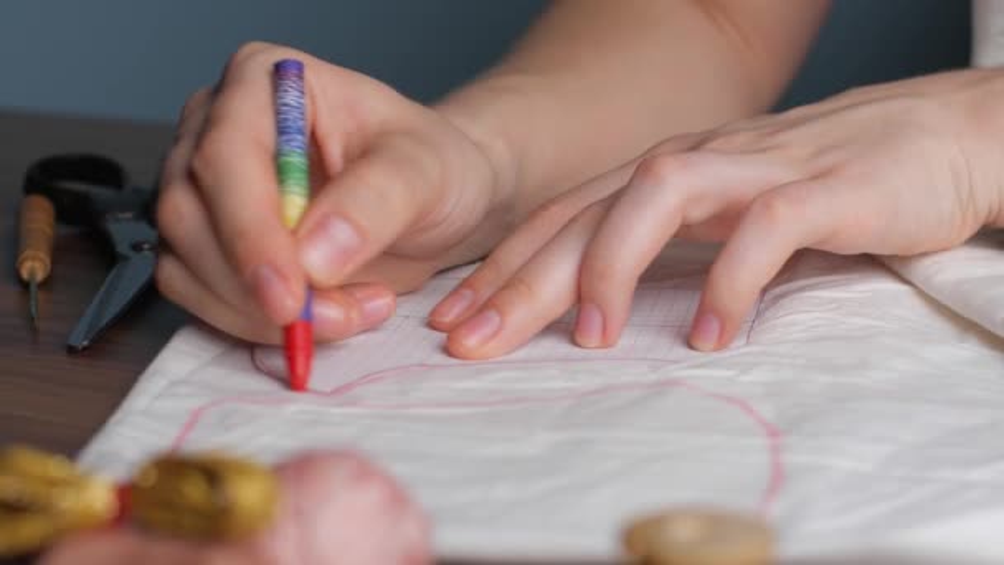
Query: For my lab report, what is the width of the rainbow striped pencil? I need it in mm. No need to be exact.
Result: 10 millimetres
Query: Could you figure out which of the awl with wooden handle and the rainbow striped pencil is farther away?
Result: the awl with wooden handle
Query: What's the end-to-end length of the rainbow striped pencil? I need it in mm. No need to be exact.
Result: 130 millimetres
